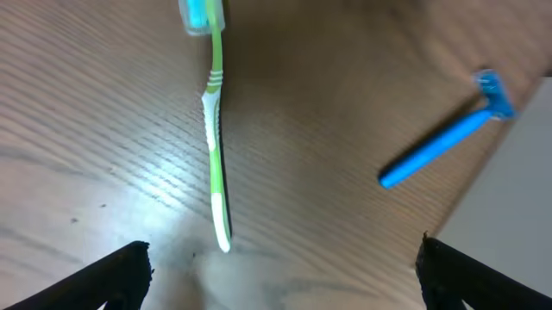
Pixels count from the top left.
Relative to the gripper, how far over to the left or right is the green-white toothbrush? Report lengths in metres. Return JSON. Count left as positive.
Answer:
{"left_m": 0.047}
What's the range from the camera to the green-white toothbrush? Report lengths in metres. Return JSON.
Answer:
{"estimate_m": 0.172}
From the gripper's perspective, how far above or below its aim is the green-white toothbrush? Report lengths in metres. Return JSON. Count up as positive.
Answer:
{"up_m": 0.076}
